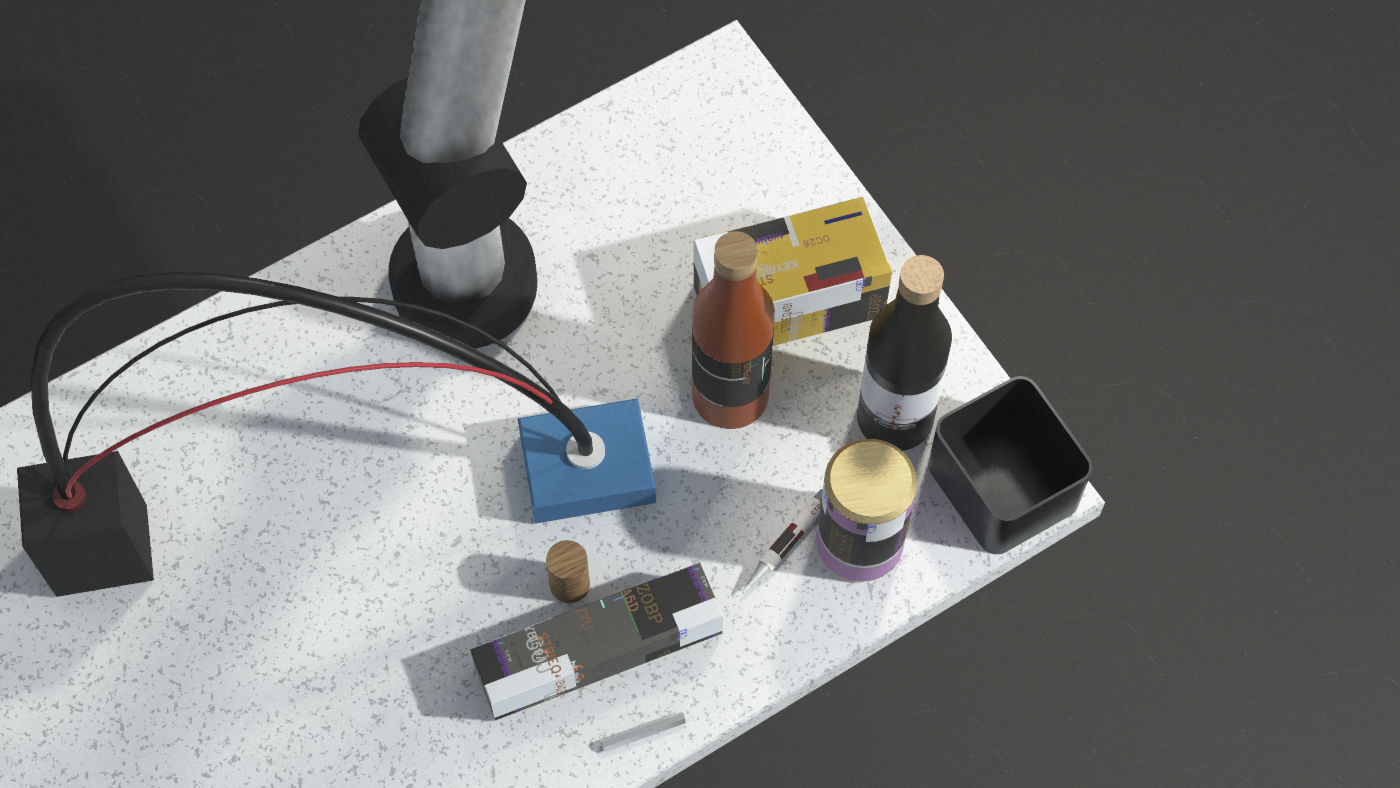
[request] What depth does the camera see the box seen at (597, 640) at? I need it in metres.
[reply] 1.71 m
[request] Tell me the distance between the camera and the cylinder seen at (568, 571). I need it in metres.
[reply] 1.72 m
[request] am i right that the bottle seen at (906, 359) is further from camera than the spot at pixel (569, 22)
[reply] No
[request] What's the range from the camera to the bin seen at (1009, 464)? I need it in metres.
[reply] 1.81 m
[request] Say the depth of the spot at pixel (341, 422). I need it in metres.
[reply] 1.83 m
